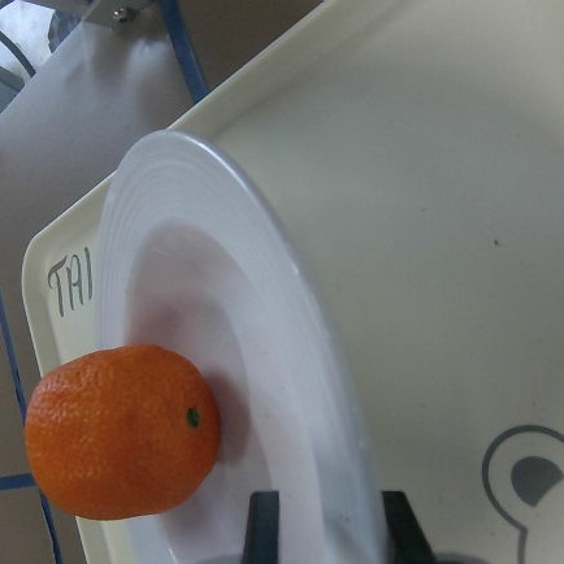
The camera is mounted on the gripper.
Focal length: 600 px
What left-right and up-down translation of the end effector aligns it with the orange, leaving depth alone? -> 2.6 inches left, 0.6 inches up
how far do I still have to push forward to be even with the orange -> 2.0 inches
